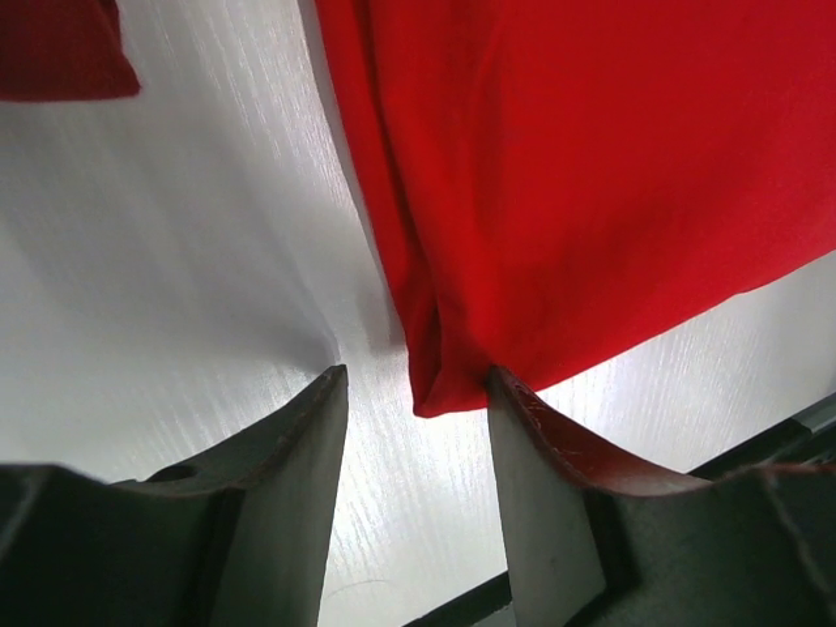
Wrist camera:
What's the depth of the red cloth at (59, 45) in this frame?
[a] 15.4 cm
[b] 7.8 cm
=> [b] 7.8 cm
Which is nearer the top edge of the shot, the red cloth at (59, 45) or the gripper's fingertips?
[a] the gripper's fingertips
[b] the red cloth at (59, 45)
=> [b] the red cloth at (59, 45)
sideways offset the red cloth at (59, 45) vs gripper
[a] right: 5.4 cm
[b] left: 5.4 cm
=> [b] left: 5.4 cm
